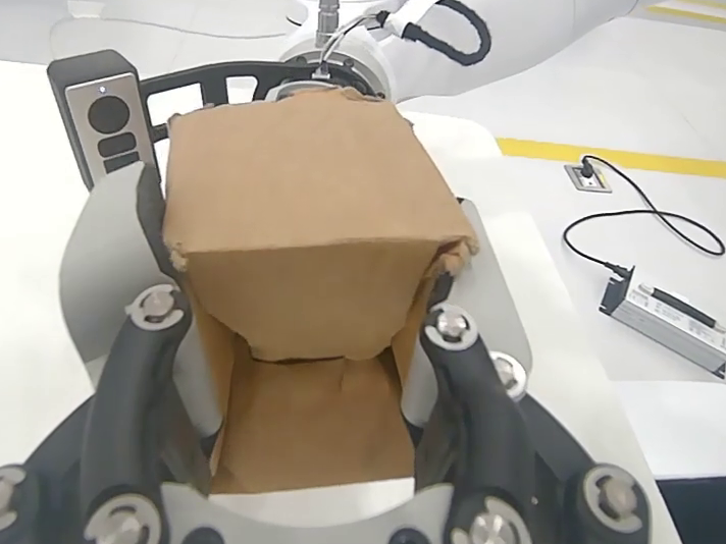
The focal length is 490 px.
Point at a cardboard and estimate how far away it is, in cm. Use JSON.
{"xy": [313, 224], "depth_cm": 10.6}
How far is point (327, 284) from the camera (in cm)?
10.8
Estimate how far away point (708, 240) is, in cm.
138.5
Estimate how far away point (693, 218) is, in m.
1.459
